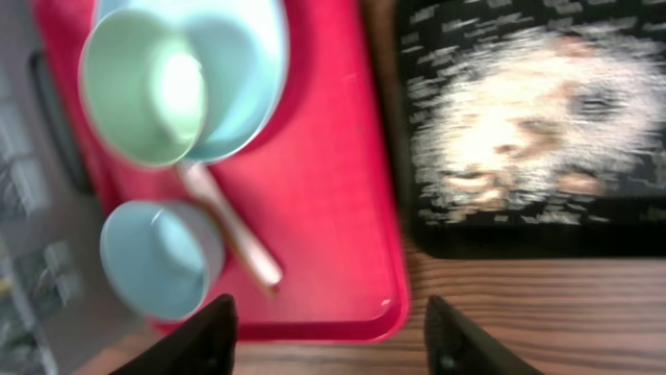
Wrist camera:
If you want to line up with the red tray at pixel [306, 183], is it a left or a right move?

left

Find the distance between the red tray and the camera. I need it in centimetres. Leave out the unit.

29.9

